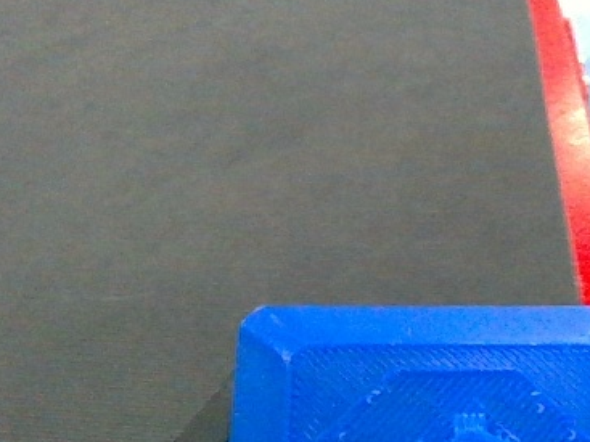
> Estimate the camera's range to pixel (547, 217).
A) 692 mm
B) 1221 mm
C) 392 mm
C) 392 mm
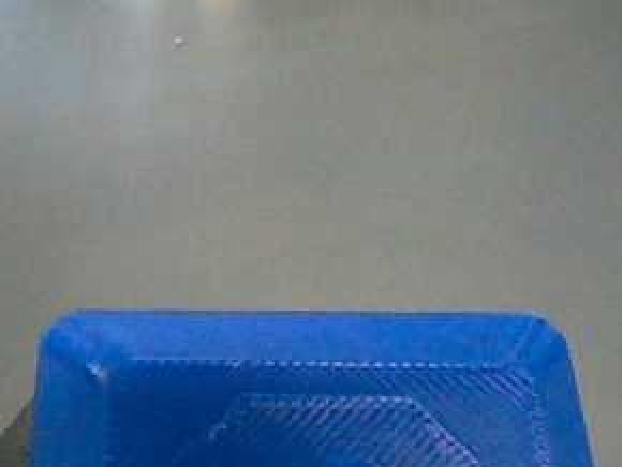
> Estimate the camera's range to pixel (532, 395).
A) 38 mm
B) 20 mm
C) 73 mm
C) 73 mm
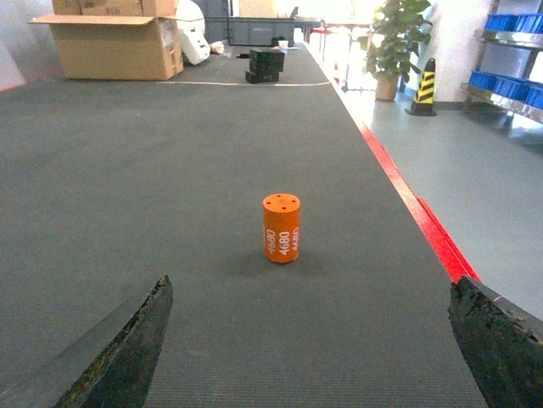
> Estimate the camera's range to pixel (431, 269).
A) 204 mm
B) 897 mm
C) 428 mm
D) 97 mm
C) 428 mm
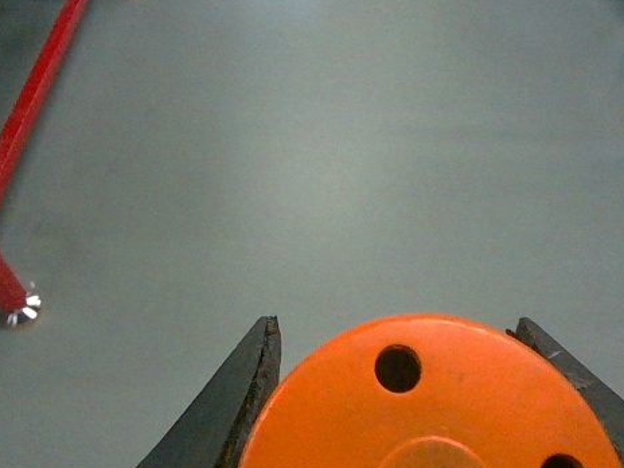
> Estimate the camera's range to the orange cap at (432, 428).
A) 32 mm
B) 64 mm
B) 64 mm
